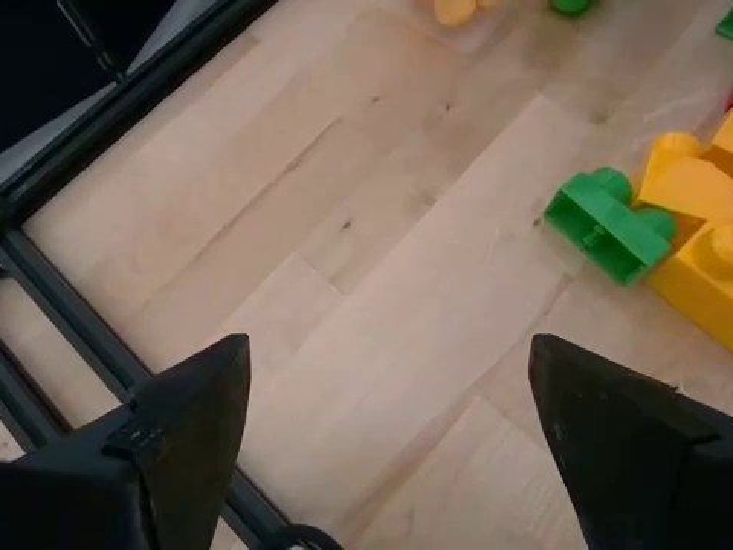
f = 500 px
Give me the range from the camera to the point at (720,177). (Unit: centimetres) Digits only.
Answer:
28.7
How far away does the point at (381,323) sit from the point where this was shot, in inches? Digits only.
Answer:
11.7
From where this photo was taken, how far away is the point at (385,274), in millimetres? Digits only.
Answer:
307
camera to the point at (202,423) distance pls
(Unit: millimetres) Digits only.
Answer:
79
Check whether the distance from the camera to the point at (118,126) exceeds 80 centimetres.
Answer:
nope
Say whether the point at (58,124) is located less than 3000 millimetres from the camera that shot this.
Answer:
yep
